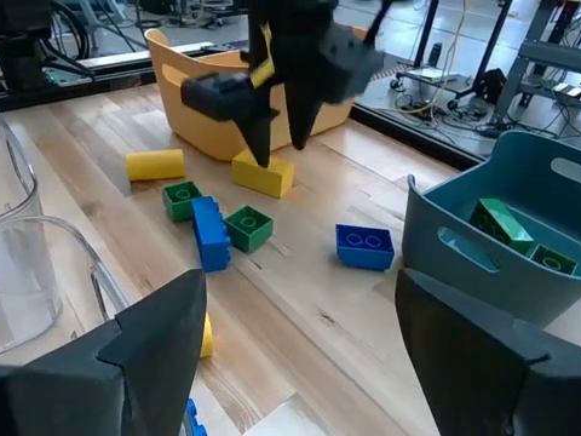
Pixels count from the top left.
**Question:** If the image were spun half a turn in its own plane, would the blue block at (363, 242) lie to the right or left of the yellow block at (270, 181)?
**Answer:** left

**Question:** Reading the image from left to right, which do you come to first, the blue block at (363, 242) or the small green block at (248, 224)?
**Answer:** the small green block

